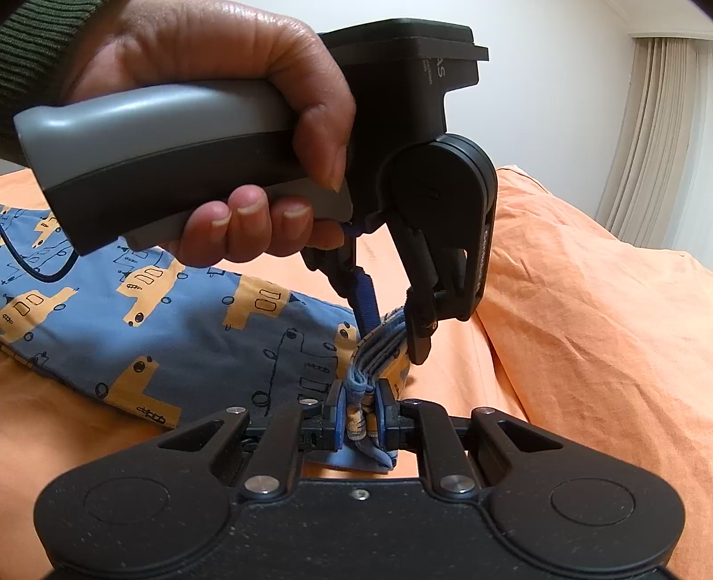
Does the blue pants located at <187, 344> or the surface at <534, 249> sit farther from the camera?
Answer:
It's the surface at <534, 249>.
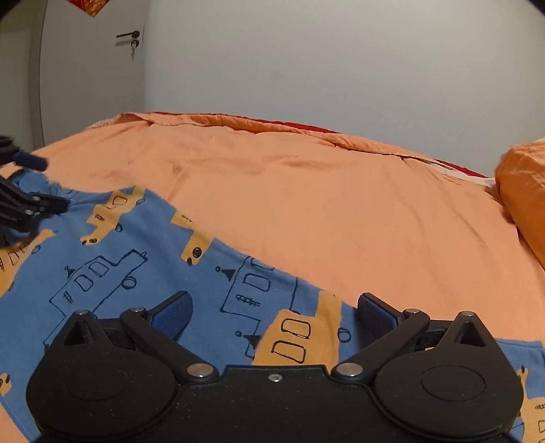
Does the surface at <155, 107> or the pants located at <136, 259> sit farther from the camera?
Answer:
It's the surface at <155, 107>.
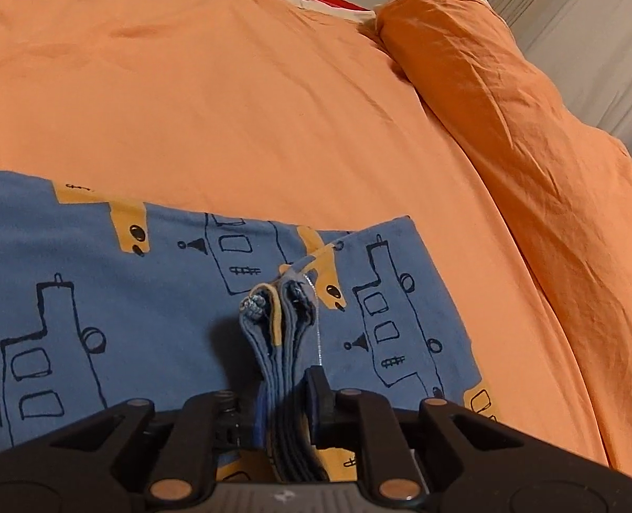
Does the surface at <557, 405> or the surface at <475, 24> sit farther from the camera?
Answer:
It's the surface at <475, 24>.
